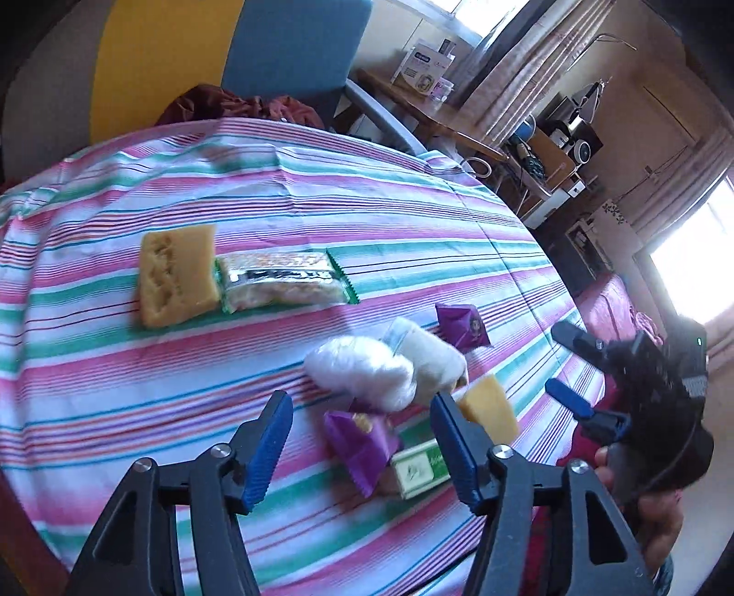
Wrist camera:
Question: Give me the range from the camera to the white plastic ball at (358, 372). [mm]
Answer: 170 millimetres

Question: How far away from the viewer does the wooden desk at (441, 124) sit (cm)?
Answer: 67.8 centimetres

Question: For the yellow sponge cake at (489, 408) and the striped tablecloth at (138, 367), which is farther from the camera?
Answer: the yellow sponge cake

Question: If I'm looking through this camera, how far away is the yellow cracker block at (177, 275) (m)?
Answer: 0.160 metres

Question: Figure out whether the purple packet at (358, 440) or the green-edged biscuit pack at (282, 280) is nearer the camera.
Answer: the purple packet

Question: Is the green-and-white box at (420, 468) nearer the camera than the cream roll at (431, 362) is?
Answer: yep

